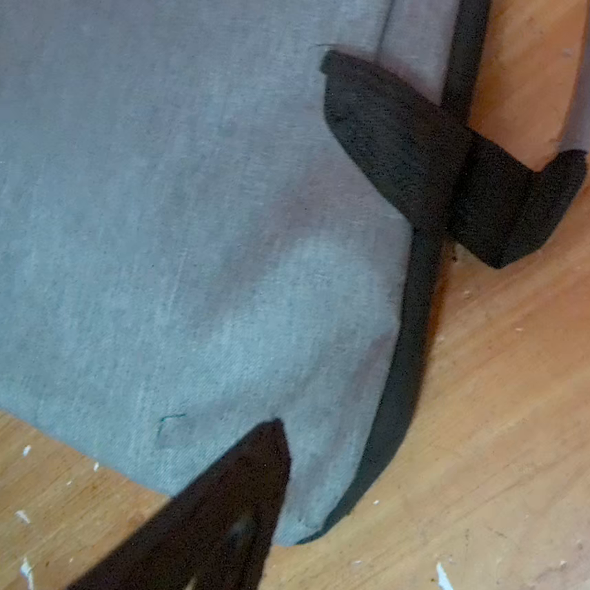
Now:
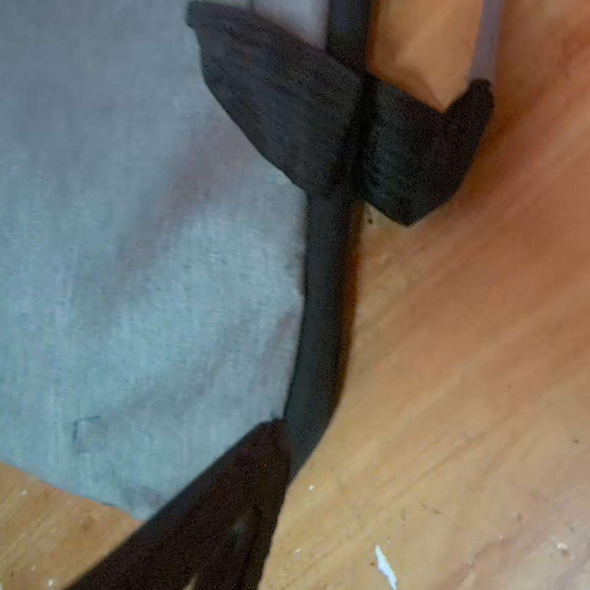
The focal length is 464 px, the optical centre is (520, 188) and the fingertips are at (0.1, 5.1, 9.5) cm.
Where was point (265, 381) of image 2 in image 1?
[357, 397]
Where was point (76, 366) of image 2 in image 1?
[170, 365]
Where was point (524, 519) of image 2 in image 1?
[585, 547]
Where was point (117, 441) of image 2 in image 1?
[202, 440]
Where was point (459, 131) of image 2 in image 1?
[553, 191]
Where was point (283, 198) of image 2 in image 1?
[393, 232]
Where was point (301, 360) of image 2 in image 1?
[391, 380]
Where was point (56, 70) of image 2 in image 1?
[182, 91]
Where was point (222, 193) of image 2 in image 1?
[337, 221]
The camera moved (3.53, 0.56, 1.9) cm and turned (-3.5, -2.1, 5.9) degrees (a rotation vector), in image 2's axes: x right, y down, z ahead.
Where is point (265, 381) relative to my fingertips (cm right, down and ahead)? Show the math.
Match in image 1: (357, 397)
Lens distortion: small
Without the rotation = (357, 397) rotated by (3.5, 2.1, -5.9) degrees = (400, 376)
Parallax in x = 400 - 265 = 135 px
Pixels from centre = 400 - 520 = -120 px
Depth = (focal length · move right - pixels from centre · move ahead) / parallax = (464 · 3.53 - (-120) · 1.9) / 135 = (1637.92 - (-228)) / 135 = 1865.92 / 135 = 13.8 cm
Right of the camera ≈ -7.5 cm
Down from the camera ≈ 5.4 cm
Offset = (right, down, depth) - fingertips = (-7.5, 5.4, 13.8) - (0.1, 5.1, 9.5) = (-7.6, 0.3, 4.3) cm
Between the fingers? no
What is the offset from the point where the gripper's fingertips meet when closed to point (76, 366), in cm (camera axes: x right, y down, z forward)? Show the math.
Match in image 1: (170, 365)
Lens distortion: small
Without the rotation = (170, 365) rotated by (3.5, 2.1, -5.9) degrees = (221, 361)
Parallax in x = 221 - 76 = 145 px
Pixels from centre = 221 - 520 = -299 px
Depth = (focal length · move right - pixels from centre · move ahead) / parallax = (464 · 3.53 - (-299) · 1.9) / 145 = (1637.92 - (-568.1)) / 145 = 2206.02 / 145 = 15.2 cm
Right of the camera ≈ -14.6 cm
Down from the camera ≈ 5.5 cm
Offset = (right, down, depth) - fingertips = (-14.6, 5.5, 15.2) - (0.1, 5.1, 9.5) = (-14.7, 0.4, 5.7) cm
Between the fingers? no
